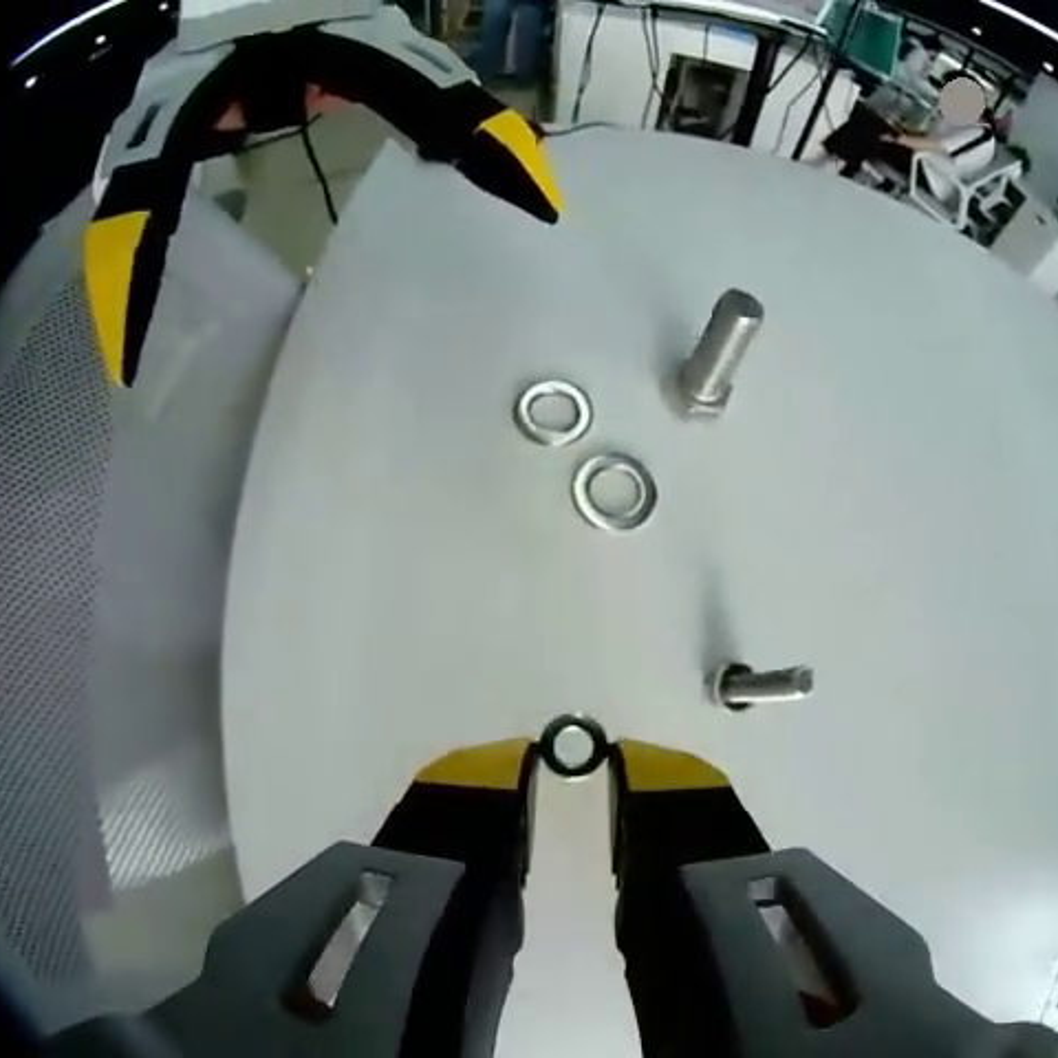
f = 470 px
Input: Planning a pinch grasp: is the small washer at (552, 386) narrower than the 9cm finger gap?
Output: Yes
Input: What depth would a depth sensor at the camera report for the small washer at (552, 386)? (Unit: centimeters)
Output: 21.1cm, roughly.
